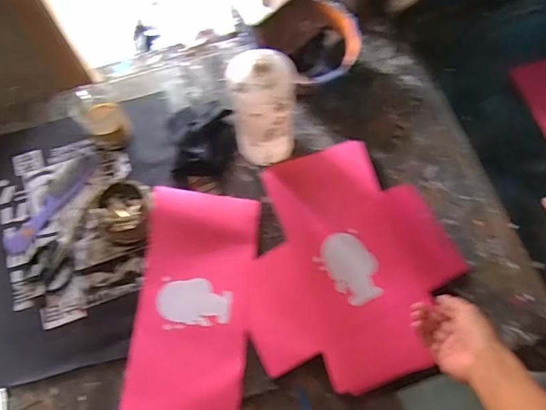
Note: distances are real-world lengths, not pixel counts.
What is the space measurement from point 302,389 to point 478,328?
0.912ft

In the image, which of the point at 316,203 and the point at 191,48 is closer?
the point at 316,203

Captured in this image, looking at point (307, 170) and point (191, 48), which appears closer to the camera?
point (307, 170)

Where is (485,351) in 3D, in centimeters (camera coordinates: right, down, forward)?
(22.5, 15.5, 48.9)

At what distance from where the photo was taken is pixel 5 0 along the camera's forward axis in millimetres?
753

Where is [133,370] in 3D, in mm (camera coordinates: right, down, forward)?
(-202, 240, 680)

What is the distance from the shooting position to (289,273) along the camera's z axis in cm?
70.5

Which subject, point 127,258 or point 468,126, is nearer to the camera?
point 127,258

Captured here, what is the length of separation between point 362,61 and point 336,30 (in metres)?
0.082

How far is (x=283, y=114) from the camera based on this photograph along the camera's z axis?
655mm

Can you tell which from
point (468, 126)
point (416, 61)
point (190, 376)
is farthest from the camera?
point (468, 126)

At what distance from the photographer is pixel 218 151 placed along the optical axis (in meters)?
0.786

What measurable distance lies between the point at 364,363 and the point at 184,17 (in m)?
0.918

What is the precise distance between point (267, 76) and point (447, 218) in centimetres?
38.6

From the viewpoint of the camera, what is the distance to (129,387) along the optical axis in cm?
67.3

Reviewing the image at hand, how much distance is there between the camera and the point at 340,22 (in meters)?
0.789

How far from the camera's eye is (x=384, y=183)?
77.0cm

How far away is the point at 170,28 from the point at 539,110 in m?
0.858

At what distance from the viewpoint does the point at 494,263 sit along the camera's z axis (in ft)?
2.352

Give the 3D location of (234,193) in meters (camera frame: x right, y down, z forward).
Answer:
(-0.065, -0.019, 0.784)

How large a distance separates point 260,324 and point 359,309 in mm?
147

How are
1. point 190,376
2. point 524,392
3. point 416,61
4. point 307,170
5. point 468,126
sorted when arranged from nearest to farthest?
1. point 524,392
2. point 190,376
3. point 307,170
4. point 416,61
5. point 468,126

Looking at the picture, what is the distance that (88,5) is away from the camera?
1.224 m
